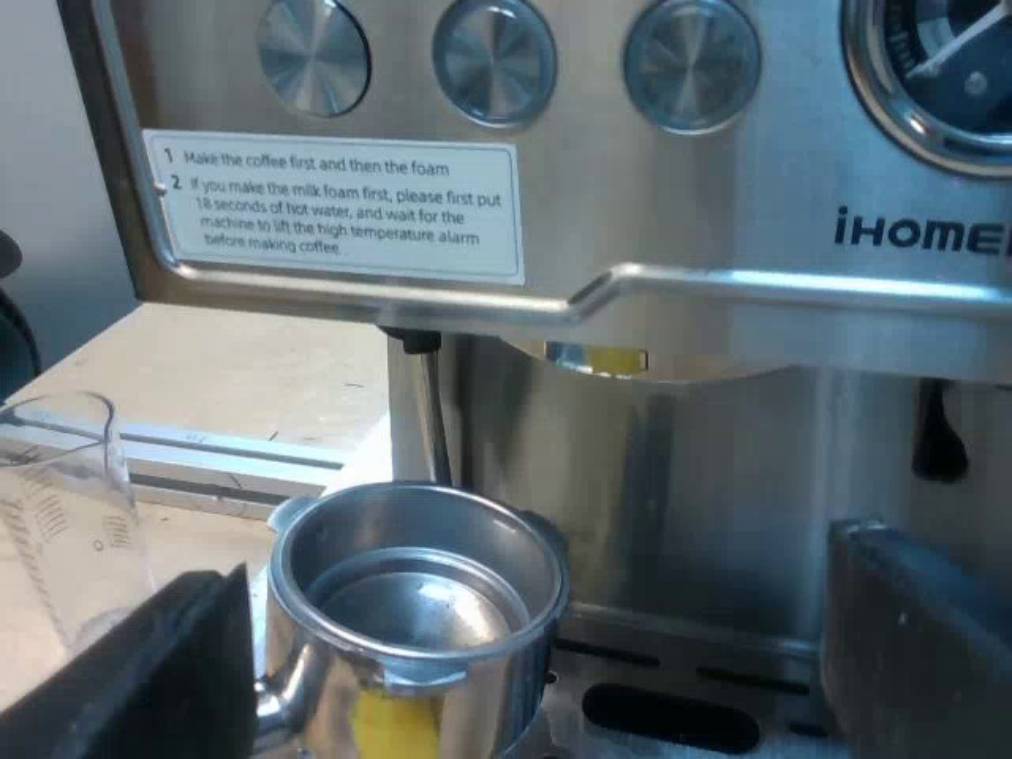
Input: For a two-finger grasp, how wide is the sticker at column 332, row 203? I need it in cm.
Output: It's about 2.5 cm across.
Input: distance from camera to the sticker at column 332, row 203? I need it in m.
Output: Somewhere near 0.171 m.
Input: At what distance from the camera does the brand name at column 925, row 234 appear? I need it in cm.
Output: I'd estimate 14.6 cm.
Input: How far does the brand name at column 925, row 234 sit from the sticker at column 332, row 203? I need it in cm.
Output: About 9.8 cm, straight-line.
